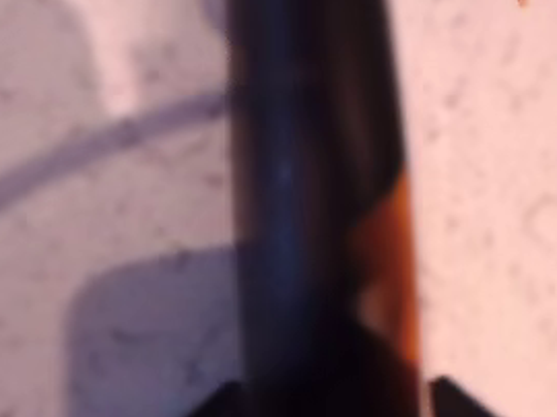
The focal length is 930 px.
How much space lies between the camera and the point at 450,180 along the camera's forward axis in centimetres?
15.3

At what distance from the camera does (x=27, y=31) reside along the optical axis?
12.2 cm

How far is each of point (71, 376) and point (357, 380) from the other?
4.2 centimetres

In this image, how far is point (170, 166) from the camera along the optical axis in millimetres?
132

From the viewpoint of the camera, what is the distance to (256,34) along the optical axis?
112 mm

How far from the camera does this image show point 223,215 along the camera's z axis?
136 millimetres

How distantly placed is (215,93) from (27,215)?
31mm

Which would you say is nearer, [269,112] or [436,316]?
[269,112]

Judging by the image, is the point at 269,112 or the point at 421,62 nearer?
the point at 269,112

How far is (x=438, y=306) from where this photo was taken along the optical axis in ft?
0.506

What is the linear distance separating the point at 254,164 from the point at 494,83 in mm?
59

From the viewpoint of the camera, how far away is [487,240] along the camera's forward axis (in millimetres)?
157

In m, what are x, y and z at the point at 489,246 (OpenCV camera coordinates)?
(0.036, 0.007, 0.157)

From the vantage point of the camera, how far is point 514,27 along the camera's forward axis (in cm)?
15.5

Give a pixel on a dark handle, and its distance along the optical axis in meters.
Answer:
[300,69], 0.110 meters

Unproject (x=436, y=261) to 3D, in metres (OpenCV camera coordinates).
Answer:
(0.026, 0.009, 0.153)

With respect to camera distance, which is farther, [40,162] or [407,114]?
[407,114]
